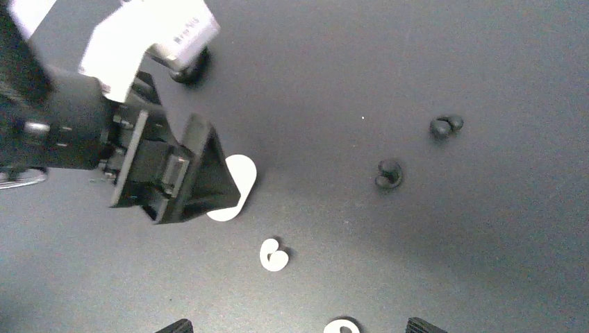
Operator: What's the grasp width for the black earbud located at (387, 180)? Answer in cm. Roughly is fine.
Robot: Around 2 cm
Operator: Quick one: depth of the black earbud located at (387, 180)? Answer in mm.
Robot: Around 260 mm
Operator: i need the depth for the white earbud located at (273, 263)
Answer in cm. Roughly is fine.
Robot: Around 26 cm
